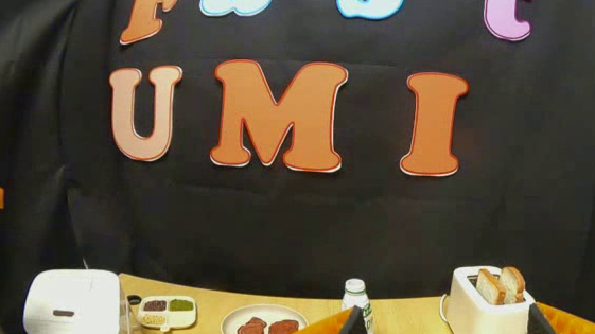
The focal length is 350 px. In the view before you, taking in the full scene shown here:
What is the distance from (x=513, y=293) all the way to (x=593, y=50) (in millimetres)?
933

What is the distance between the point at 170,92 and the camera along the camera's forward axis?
0.946 metres

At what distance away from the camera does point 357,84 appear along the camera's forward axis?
0.865 m

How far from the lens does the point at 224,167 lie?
0.952 metres

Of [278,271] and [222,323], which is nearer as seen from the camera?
[222,323]

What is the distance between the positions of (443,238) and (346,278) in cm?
31.8

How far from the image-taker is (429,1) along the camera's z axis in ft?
2.640

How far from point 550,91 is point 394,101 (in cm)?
48.6

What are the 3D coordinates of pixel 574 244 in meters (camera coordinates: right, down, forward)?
(0.874, 0.312, 0.816)

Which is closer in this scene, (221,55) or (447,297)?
(447,297)

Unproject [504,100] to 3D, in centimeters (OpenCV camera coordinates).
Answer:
(56.4, -21.9, 80.5)

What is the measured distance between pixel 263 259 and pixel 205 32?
2.458 feet

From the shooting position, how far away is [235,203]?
96.2cm

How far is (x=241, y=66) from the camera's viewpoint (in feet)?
2.960

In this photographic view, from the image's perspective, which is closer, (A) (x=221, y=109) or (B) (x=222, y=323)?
(B) (x=222, y=323)

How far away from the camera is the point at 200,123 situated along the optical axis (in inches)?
37.19

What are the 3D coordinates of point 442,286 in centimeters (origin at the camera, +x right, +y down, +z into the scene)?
(41.2, 42.3, 91.2)

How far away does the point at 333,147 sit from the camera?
899 millimetres

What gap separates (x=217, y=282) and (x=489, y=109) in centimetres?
101.0

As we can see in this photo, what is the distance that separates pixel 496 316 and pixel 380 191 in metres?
0.501

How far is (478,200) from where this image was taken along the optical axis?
85.7 cm
